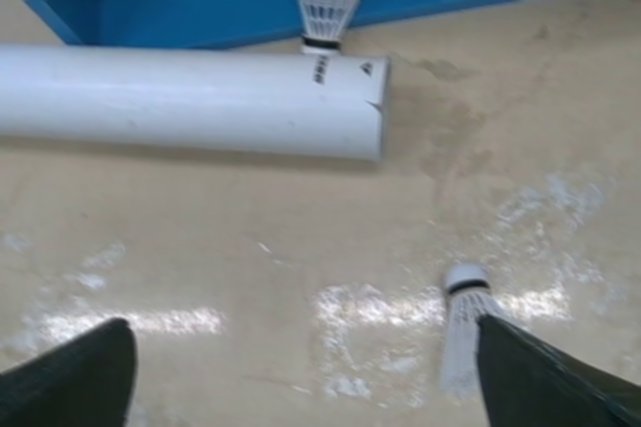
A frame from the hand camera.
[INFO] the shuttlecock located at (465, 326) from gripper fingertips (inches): 8.4
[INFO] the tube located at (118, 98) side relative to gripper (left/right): left
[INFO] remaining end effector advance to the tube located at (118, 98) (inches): 9.5
